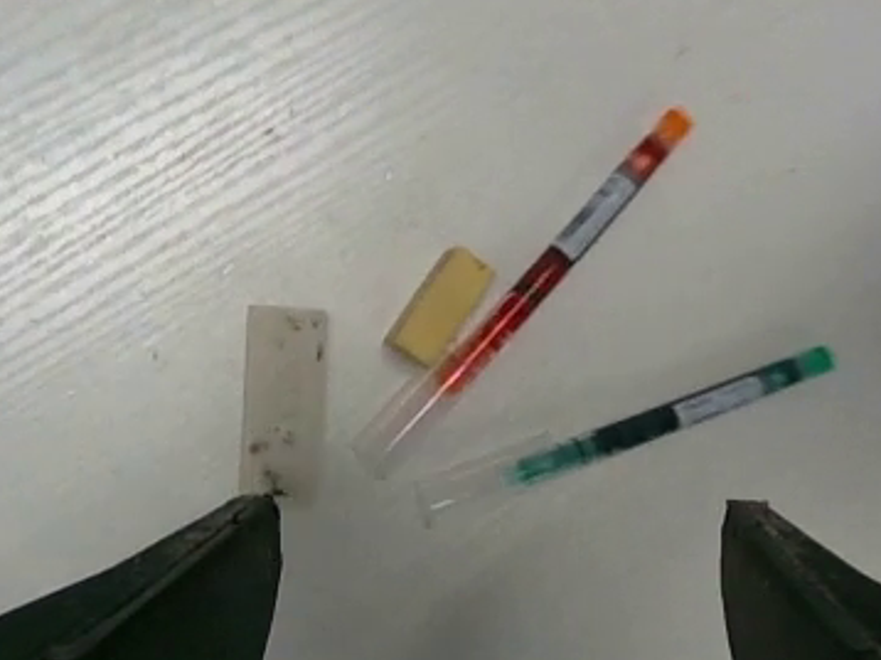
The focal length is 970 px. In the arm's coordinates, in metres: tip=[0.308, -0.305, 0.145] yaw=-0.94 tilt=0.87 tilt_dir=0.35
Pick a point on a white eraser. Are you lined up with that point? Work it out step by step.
White eraser: pixel (281, 397)
Spot straight below the gripper: (366, 438)
Gap right in the image ≈ -0.023 m
Gap up in the image ≈ 0.012 m
Image right, in the arm's axes = (cos(yaw), sin(yaw)) = (cos(-0.94), sin(-0.94)) = (0.590, -0.808)
Image up, in the arm's axes = (-sin(yaw), cos(yaw)) = (0.808, 0.590)
Move = gap right × image right + gap up × image up = -0.023 × (0.590, -0.808) + 0.012 × (0.808, 0.590) = (-0.004, 0.026) m
Goal = tip + move = (0.308, -0.305) + (-0.004, 0.026) = (0.304, -0.279) m
Length of the move = √((-0.004)² + 0.026²) = 0.026 m
Lined up (within 0.02 m)? 0.026 ≥ 0.02, so no
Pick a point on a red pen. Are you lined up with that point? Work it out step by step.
Red pen: pixel (537, 279)
Spot straight below the gripper: (366, 438)
Gap right in the image ≈ 0.049 m
Gap up in the image ≈ 0.046 m
Image right, in the arm's axes = (cos(yaw), sin(yaw)) = (cos(-0.94), sin(-0.94)) = (0.590, -0.808)
Image up, in the arm's axes = (-sin(yaw), cos(yaw)) = (0.808, 0.590)
Move = gap right × image right + gap up × image up = 0.049 × (0.590, -0.808) + 0.046 × (0.808, 0.590) = (0.066, -0.012) m
Goal = tip + move = (0.308, -0.305) + (0.066, -0.012) = (0.374, -0.317) m
Length of the move = √(0.066² + (-0.012)²) = 0.067 m
Lined up (within 0.02 m)? 0.067 ≥ 0.02, so no
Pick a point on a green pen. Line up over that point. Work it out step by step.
Green pen: pixel (636, 427)
Spot straight below the gripper: (366, 438)
Gap right in the image ≈ 0.082 m
Gap up in the image ≈ 0.002 m
Image right, in the arm's axes = (cos(yaw), sin(yaw)) = (cos(-0.94), sin(-0.94)) = (0.590, -0.808)
Image up, in the arm's axes = (-sin(yaw), cos(yaw)) = (0.808, 0.590)
Move = gap right × image right + gap up × image up = 0.082 × (0.590, -0.808) + 0.002 × (0.808, 0.590) = (0.050, -0.065) m
Goal = tip + move = (0.308, -0.305) + (0.050, -0.065) = (0.358, -0.370) m
Length of the move = √(0.050² + (-0.065)²) = 0.082 m
Lined up before the move (within 0.02 m)? 0.082 ≥ 0.02, so no
